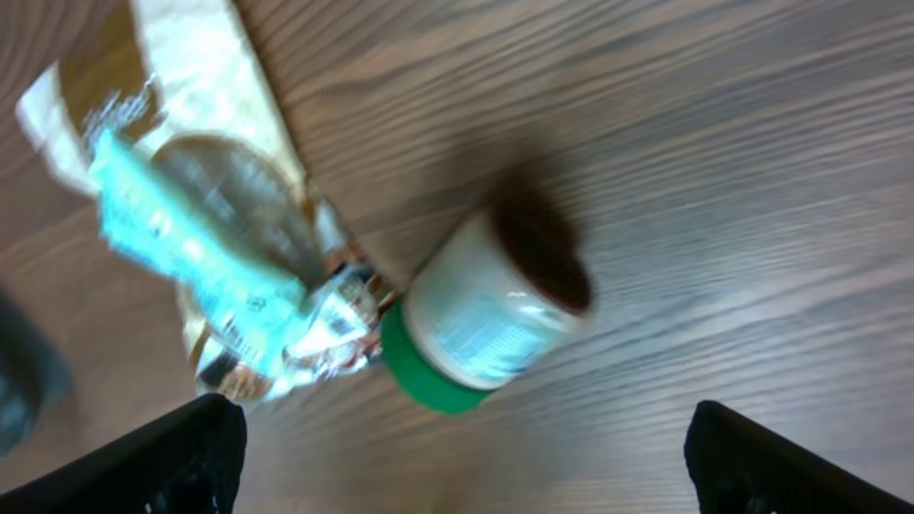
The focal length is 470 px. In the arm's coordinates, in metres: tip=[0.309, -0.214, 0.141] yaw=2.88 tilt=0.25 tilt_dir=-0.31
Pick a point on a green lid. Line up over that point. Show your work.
Green lid: pixel (433, 390)
Spot straight below the gripper: (514, 255)
Offset right in the image: about -0.029 m
Offset up in the image: about -0.063 m
Image right, in the arm's axes = (cos(yaw), sin(yaw)) = (cos(2.88), sin(2.88)) = (-0.966, 0.259)
Image up, in the arm's axes = (-sin(yaw), cos(yaw)) = (-0.259, -0.966)
Move = offset right * image right + offset up * image up = -0.029 * (-0.966, 0.259) + (-0.063) * (-0.259, -0.966) = (0.044, 0.053) m
New position = tip + move = (0.309, -0.214) + (0.044, 0.053) = (0.353, -0.161) m
Length of the move = sqrt(0.044^2 + 0.053^2) = 0.069 m
Already lined up (within 0.02 m)? 0.069 >= 0.02, so no
